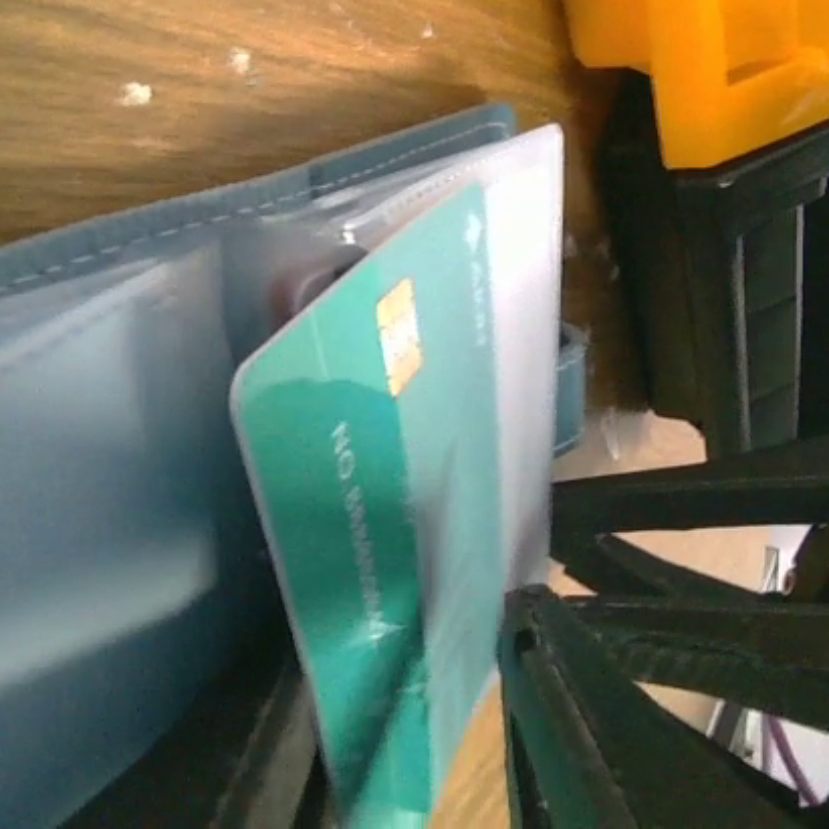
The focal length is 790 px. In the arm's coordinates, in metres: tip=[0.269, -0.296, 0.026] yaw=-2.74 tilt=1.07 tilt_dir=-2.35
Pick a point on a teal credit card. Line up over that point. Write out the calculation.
Teal credit card: pixel (364, 410)
Going straight down, the gripper lands at: (418, 637)
Gap right in the image: about -0.014 m
Gap up in the image: about 0.030 m
Image right, in the arm's axes = (cos(yaw), sin(yaw)) = (cos(-2.74), sin(-2.74)) = (-0.920, -0.391)
Image up, in the arm's axes = (-sin(yaw), cos(yaw)) = (0.391, -0.920)
Move = gap right * image right + gap up * image up = -0.014 * (-0.920, -0.391) + 0.030 * (0.391, -0.920) = (0.025, -0.022) m
New position = tip + move = (0.269, -0.296) + (0.025, -0.022) = (0.294, -0.318) m
Length of the move = sqrt(0.025^2 + (-0.022)^2) = 0.033 m
Lined up before the move (within 0.02 m)? 0.033 >= 0.02, so no
